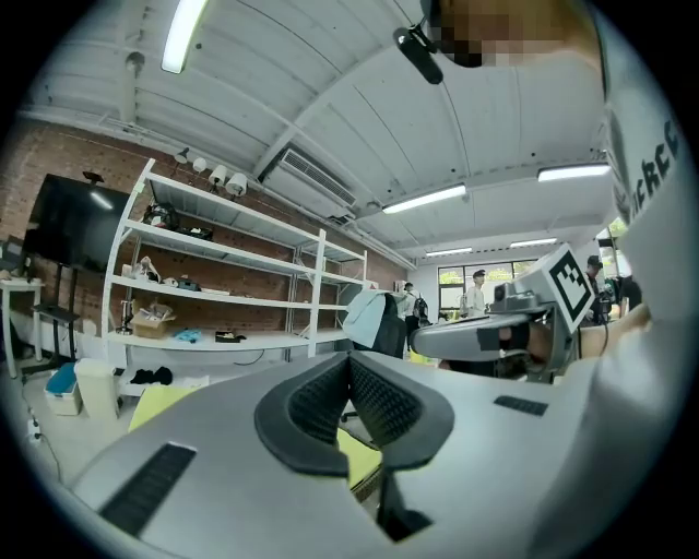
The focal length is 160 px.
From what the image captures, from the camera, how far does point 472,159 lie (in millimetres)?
1529

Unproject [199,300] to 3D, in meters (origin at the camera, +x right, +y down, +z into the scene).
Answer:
(-1.623, 0.299, 1.460)

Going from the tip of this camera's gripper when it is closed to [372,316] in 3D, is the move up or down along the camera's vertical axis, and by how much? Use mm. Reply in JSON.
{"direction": "down", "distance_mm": 215}

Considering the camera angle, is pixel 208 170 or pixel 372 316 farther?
pixel 208 170

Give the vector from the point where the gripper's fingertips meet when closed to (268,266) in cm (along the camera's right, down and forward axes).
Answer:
(-94.0, -13.8, 176.0)

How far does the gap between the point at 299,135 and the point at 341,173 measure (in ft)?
2.64

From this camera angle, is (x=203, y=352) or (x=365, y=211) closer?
(x=203, y=352)

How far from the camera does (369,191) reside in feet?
7.31

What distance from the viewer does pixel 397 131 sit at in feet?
4.64

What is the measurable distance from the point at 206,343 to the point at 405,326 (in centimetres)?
152.9

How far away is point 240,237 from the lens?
186.6 cm

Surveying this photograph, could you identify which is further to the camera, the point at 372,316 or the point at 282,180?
the point at 282,180

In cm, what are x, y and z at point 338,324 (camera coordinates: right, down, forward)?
(-14.0, 92.4, 290.2)

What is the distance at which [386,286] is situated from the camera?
4.64 metres

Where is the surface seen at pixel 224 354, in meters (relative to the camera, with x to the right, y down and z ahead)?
(-1.422, 0.946, 1.562)

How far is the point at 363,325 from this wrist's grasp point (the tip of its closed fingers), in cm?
95.5

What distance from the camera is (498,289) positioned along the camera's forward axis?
0.501 feet

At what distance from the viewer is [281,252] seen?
228.9 centimetres

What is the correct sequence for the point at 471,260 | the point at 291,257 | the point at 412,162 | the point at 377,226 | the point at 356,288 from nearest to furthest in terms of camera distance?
the point at 412,162, the point at 291,257, the point at 356,288, the point at 377,226, the point at 471,260

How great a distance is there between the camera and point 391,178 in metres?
2.17

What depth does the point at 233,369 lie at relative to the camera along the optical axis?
1.47 meters

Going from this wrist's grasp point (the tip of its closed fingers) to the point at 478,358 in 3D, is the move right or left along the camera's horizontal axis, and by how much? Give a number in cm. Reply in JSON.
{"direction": "right", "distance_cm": 9.5}

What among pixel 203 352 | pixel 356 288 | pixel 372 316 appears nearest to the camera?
pixel 372 316

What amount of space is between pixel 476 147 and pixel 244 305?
3.42m

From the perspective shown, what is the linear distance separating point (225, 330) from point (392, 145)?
2.95 metres

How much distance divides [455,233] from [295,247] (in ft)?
12.03

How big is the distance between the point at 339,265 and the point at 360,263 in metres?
0.72
